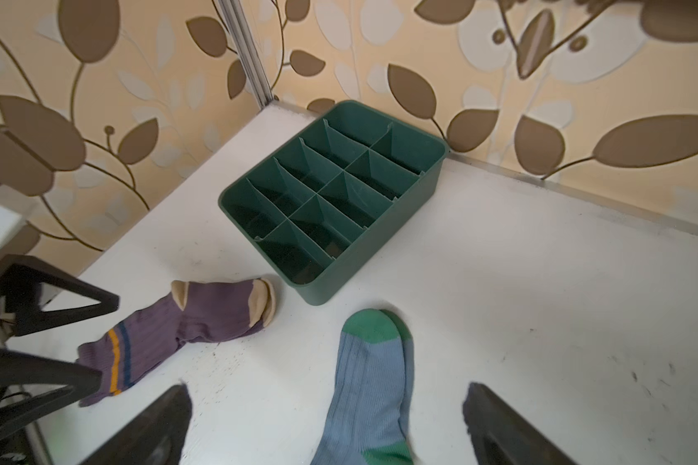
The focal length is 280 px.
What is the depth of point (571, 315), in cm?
34.0
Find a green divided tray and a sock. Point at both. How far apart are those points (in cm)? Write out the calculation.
Green divided tray: pixel (330, 195), depth ~ 45.7 cm
Sock: pixel (205, 312), depth ~ 42.6 cm
Difference across the image ~ 25.6 cm
Depth difference = 45.7 - 42.6 = 3.1 cm
Total distance = sqrt(difference across the image**2 + depth difference**2) = sqrt(25.6**2 + 3.1**2) = 25.8 cm
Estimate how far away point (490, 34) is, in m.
0.380
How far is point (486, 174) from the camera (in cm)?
47.7
